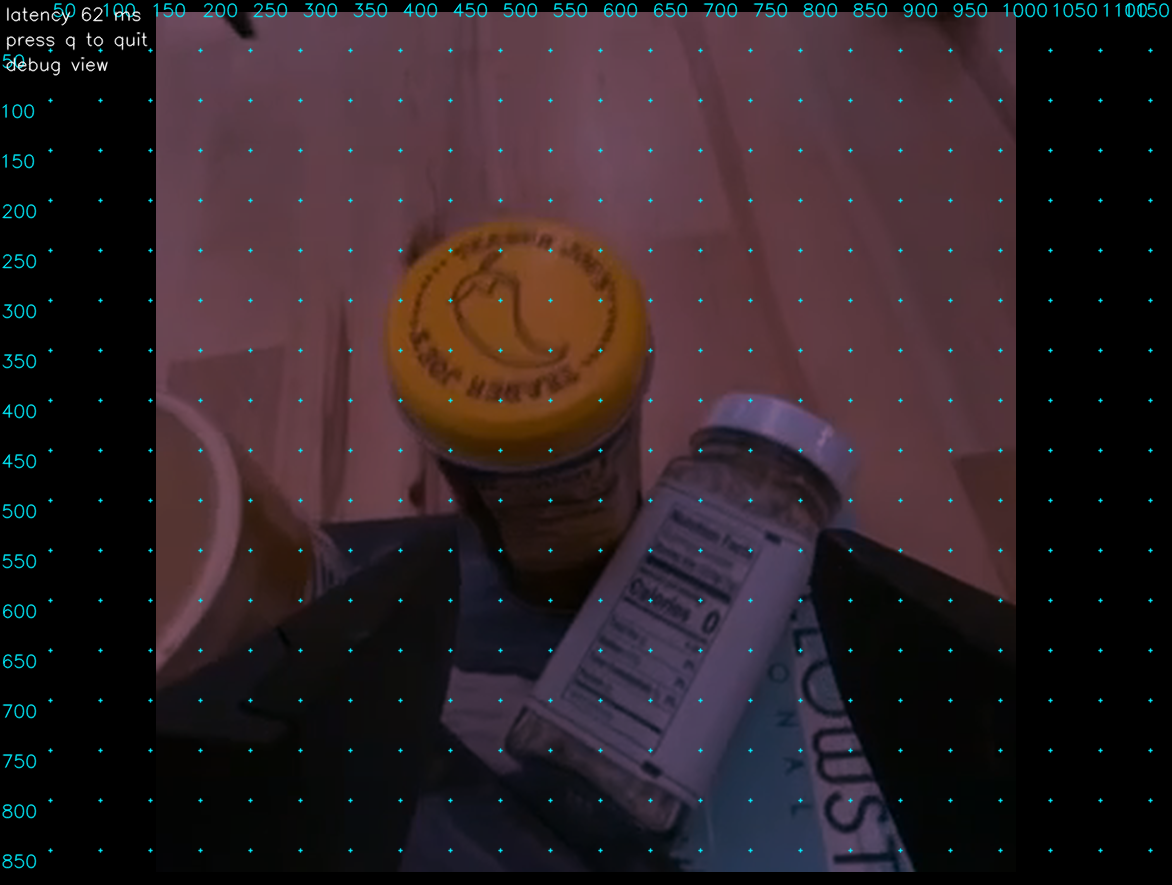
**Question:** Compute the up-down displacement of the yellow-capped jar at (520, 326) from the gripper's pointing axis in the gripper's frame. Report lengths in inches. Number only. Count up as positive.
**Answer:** 1.0

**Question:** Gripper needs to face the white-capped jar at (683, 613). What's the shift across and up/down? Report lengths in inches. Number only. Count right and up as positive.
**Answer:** (0.6, -1.6)

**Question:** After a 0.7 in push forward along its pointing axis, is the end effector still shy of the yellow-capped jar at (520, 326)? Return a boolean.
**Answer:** true

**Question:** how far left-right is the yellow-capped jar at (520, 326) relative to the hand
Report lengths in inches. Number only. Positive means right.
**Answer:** -0.7

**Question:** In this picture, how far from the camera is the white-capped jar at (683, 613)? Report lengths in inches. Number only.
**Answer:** 6.9

